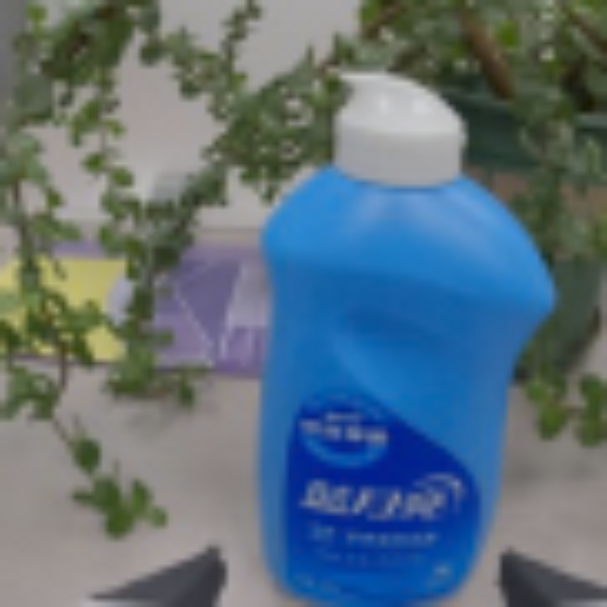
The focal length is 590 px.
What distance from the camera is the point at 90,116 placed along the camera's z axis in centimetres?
38.1

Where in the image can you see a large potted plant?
[470,43]

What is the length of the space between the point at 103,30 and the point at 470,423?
241 millimetres

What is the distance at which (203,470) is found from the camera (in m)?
0.28

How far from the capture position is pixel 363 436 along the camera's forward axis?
0.16m

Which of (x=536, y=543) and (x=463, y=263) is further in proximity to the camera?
(x=536, y=543)

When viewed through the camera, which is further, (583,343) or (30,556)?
(583,343)

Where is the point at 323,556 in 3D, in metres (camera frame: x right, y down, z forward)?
(0.006, 0.090, 0.193)

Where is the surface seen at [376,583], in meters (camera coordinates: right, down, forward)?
(0.026, 0.104, 0.198)

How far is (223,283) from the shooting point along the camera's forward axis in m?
0.45

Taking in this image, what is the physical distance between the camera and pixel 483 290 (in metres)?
0.14

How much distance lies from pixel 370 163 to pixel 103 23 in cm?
19.4

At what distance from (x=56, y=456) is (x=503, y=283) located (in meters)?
0.25

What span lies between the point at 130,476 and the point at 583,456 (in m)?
0.24

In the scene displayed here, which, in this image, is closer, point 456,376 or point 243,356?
point 456,376

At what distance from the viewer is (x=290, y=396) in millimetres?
165

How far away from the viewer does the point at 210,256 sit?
1.588 feet

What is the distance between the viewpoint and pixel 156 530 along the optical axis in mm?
247
